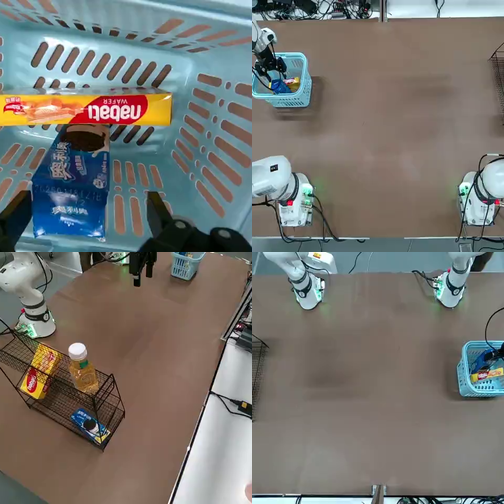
lateral delta fingertips to the yellow wafer box at (73, 109)

21 millimetres left

Robot self-check: advance 34 millimetres in gripper direction; still short of the yellow wafer box at (73, 109)?

yes

